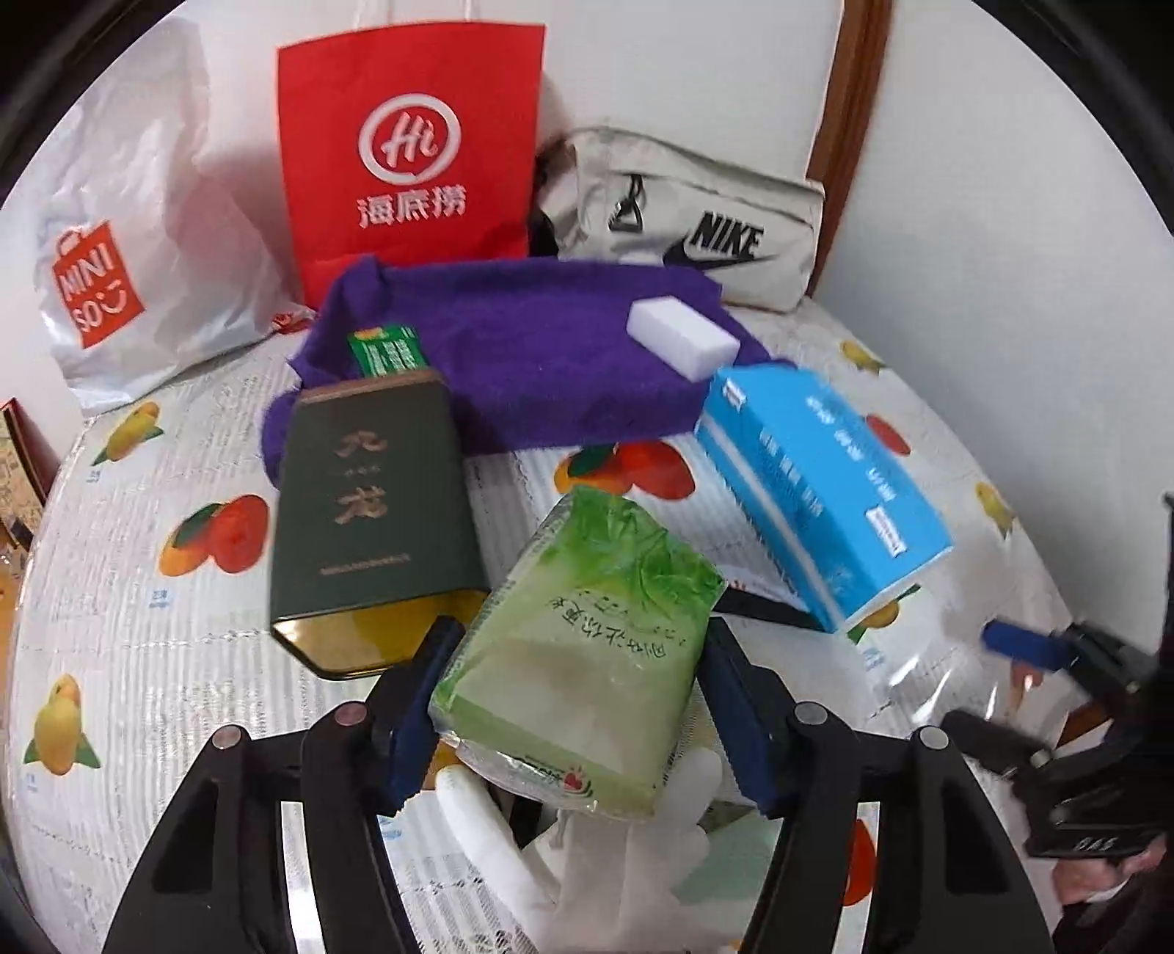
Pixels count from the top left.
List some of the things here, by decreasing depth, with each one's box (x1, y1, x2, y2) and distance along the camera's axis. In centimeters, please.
- white Nike bag: [542, 127, 823, 312]; 35.7 cm
- purple towel: [262, 258, 769, 483]; 32.0 cm
- white sponge: [627, 296, 740, 382]; 30.6 cm
- green packet: [348, 324, 429, 377]; 29.8 cm
- blue box: [696, 365, 952, 631]; 18.7 cm
- green packet: [430, 486, 725, 818]; 8.5 cm

